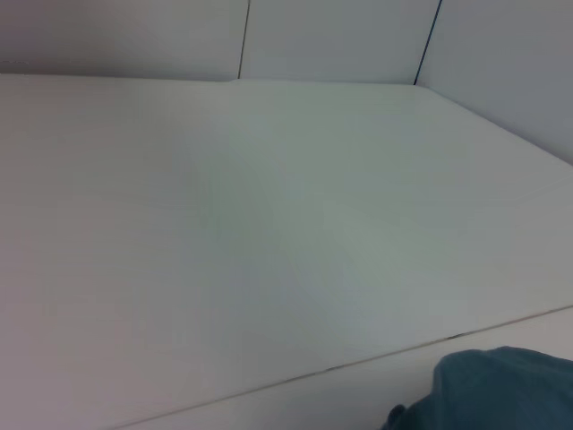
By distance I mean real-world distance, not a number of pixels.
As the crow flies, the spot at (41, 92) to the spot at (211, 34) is 26.9 cm.
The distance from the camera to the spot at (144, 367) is 32.8 cm.
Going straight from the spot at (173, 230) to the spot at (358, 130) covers 39.5 cm.
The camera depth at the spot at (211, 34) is 82.3 cm.
